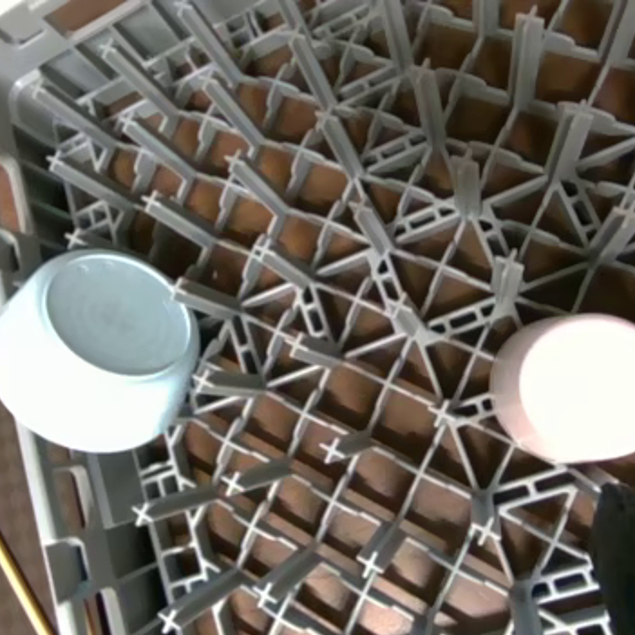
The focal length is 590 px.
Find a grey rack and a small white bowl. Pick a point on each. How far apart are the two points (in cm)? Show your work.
Grey rack: pixel (409, 174), depth ≈ 37.0 cm
Small white bowl: pixel (91, 342), depth ≈ 29.4 cm
Gap in the image plane ≈ 20.3 cm
Depth gap = 37.0 - 29.4 = 7.6 cm
Distance = sqrt(gap in the image plane^2 + depth gap^2) = sqrt(20.3^2 + 7.6^2) = 21.7 cm
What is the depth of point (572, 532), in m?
0.31
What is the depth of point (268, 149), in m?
0.40
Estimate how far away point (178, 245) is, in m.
0.41
